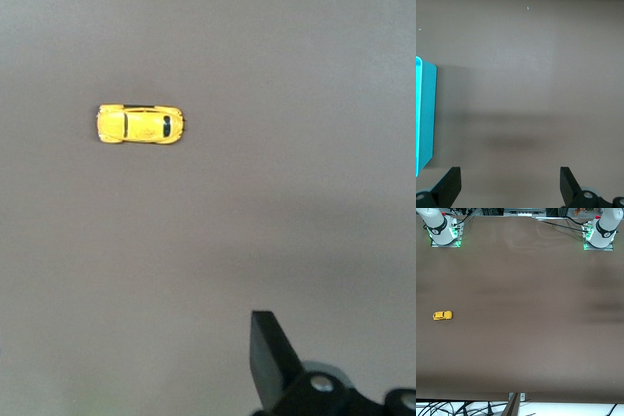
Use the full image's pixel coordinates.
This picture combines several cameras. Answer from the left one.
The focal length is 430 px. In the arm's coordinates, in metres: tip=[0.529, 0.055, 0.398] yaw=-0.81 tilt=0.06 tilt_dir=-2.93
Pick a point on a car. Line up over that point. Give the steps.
Car: at (141, 124)
Where the gripper would land: (155, 157)
Error right in the picture ≈ -0.014 m
Error up in the picture ≈ 0.045 m
Picture right, in the arm's axes = (cos(yaw), sin(yaw)) = (cos(-0.81), sin(-0.81)) = (0.689, -0.724)
Picture up, in the arm's axes = (-sin(yaw), cos(yaw)) = (0.724, 0.689)
Move = error right · picture right + error up · picture up = -0.014 · (0.689, -0.724) + 0.045 · (0.724, 0.689) = (0.023, 0.041) m
Goal = tip + move = (0.529, 0.055) + (0.023, 0.041) = (0.552, 0.096) m
Length of the move = √(0.023² + 0.041²) = 0.047 m
Lined up before moving (within 0.02 m)? 0.047 ≥ 0.02, so no
